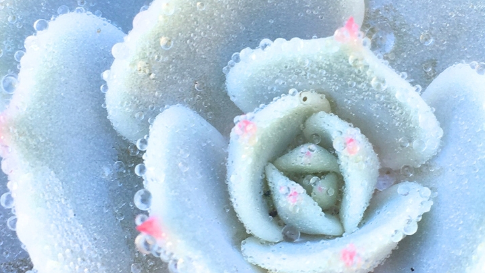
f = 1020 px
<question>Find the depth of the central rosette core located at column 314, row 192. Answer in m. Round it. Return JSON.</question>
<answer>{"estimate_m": 0.10}</answer>
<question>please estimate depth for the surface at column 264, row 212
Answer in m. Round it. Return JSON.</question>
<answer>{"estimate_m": 0.10}</answer>
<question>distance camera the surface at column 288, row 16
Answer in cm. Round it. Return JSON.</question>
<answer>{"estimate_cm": 10}</answer>
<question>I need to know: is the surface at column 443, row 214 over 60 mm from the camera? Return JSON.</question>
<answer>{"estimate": true}</answer>
